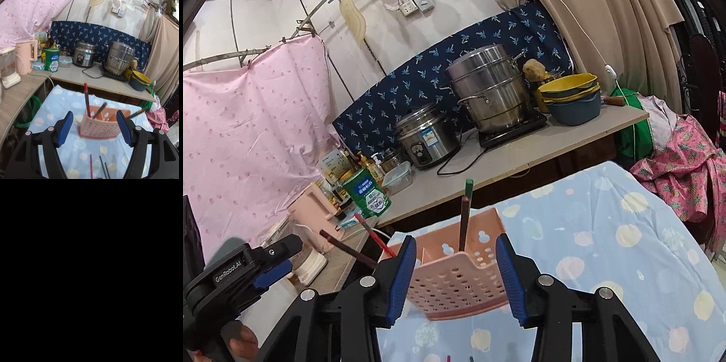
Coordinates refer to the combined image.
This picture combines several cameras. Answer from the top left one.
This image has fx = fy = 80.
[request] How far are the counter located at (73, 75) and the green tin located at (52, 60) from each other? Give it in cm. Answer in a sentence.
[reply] The actual distance between the counter located at (73, 75) and the green tin located at (52, 60) is close to 21.9 centimeters.
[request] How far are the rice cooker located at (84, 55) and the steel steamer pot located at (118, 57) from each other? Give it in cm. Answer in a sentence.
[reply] The actual distance between the rice cooker located at (84, 55) and the steel steamer pot located at (118, 57) is close to 33.5 centimeters.
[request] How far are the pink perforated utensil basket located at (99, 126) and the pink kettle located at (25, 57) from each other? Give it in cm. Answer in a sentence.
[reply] The actual distance between the pink perforated utensil basket located at (99, 126) and the pink kettle located at (25, 57) is close to 61.5 centimeters.
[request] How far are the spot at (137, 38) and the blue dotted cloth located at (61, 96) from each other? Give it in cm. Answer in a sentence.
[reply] The actual distance between the spot at (137, 38) and the blue dotted cloth located at (61, 96) is close to 129.8 centimeters.
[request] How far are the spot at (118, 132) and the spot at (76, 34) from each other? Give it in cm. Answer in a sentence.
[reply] The actual distance between the spot at (118, 132) and the spot at (76, 34) is close to 111.8 centimeters.
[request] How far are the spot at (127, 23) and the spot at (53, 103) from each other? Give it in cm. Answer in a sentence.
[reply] The actual distance between the spot at (127, 23) and the spot at (53, 103) is close to 132.3 centimeters.
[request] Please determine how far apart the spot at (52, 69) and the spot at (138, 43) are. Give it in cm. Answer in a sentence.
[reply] As the crow flies, the spot at (52, 69) to the spot at (138, 43) is 111.2 centimeters.
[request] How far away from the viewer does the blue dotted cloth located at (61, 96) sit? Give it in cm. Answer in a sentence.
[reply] The depth at the blue dotted cloth located at (61, 96) is 47.7 centimeters.
